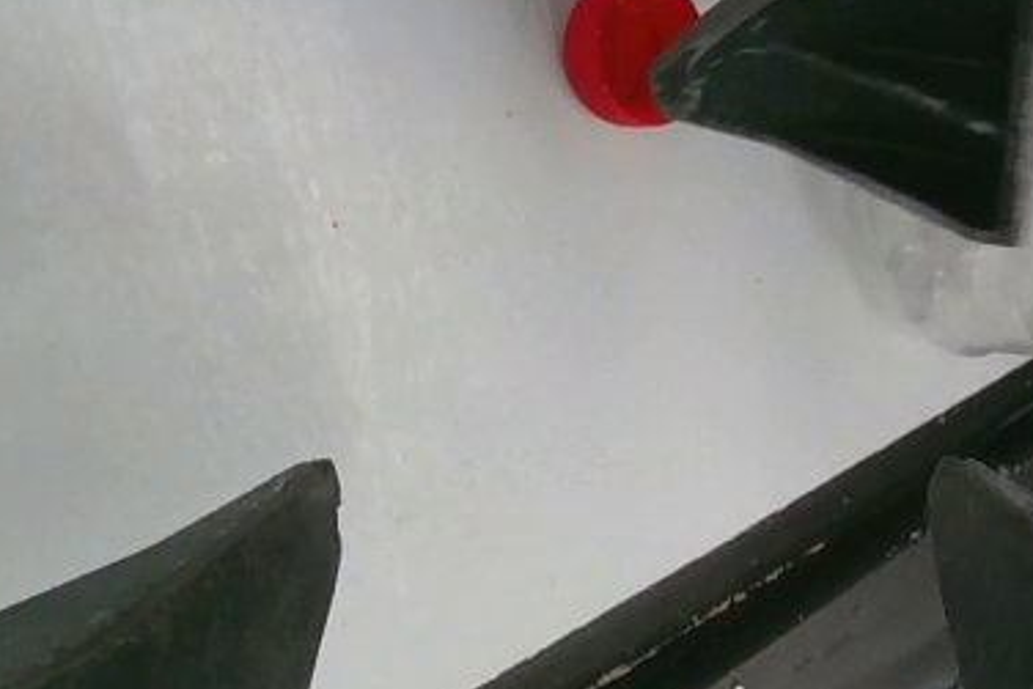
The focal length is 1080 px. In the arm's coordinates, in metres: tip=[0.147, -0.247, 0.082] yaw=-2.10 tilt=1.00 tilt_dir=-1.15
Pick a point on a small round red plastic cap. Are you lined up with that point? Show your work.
Small round red plastic cap: pixel (638, 15)
Going straight down, the gripper lands at: (368, 426)
Gap right in the image: about 0.060 m
Gap up in the image: about 0.081 m
Image right, in the arm's axes = (cos(yaw), sin(yaw)) = (cos(-2.10), sin(-2.10)) = (-0.505, -0.863)
Image up, in the arm's axes = (-sin(yaw), cos(yaw)) = (0.863, -0.505)
Move = gap right * image right + gap up * image up = 0.060 * (-0.505, -0.863) + 0.081 * (0.863, -0.505) = (0.040, -0.093) m
Goal = tip + move = (0.147, -0.247) + (0.040, -0.093) = (0.187, -0.340) m
Length of the move = sqrt(0.040^2 + (-0.093)^2) = 0.101 m
Lined up (within 0.02 m)? 0.101 >= 0.02, so no
